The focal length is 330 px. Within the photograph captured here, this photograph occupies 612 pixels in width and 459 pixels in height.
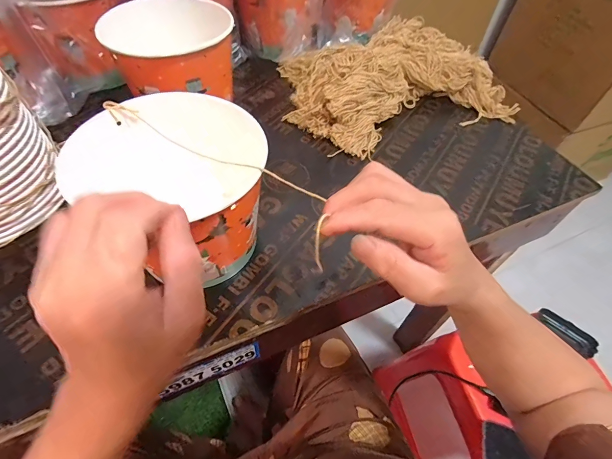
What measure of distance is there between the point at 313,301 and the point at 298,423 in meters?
0.283

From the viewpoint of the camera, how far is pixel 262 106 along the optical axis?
0.540 metres

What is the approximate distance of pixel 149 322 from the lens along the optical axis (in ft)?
0.507

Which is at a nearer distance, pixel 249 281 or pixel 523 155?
pixel 249 281

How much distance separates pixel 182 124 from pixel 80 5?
1.035ft

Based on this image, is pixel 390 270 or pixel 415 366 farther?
pixel 415 366

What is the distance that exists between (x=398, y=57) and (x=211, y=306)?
0.476m

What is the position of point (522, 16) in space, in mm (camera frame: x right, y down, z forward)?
(695, -683, 1052)

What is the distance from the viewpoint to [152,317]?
0.511 ft

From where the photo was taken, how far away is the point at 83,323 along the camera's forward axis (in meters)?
0.136

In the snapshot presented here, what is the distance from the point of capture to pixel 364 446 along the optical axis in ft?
1.493

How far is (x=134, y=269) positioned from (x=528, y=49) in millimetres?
1388

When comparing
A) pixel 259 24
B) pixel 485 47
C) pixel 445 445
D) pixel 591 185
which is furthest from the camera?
pixel 485 47

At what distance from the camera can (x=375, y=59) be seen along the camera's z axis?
51.2 cm

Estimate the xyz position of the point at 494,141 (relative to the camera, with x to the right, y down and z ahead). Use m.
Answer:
(0.289, -0.135, 0.503)

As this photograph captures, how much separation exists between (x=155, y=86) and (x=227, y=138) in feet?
0.586

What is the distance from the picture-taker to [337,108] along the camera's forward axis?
476 mm

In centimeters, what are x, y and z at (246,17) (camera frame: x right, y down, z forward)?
(-10.5, -37.3, 57.5)

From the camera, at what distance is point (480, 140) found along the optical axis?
0.503 meters

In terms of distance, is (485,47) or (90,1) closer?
(90,1)

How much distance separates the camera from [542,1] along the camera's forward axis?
980 millimetres

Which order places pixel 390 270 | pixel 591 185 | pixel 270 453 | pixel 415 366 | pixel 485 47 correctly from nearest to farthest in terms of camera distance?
pixel 390 270, pixel 591 185, pixel 270 453, pixel 415 366, pixel 485 47

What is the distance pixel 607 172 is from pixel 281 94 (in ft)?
5.709
